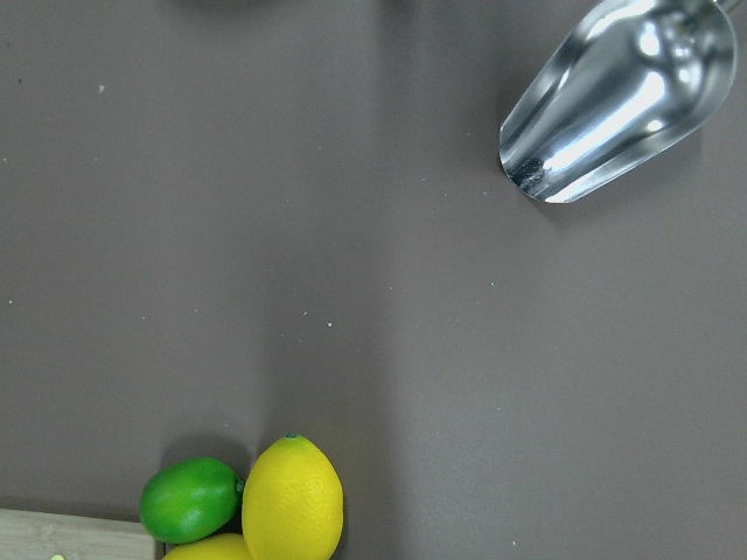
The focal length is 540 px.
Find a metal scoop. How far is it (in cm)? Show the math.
Position in the image: (619, 95)
Edge pixels: (569, 35), (676, 142)
Size in pixels = √((676 − 569)² + (142 − 35)²) = 151 px
True size ≈ 9.5 cm
Distance = focal length × true size / size in pixels = 540 × 9.5 / 151 = 34.0 cm
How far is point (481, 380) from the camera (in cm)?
38.0
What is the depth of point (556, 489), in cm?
37.6
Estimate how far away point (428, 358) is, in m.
0.384
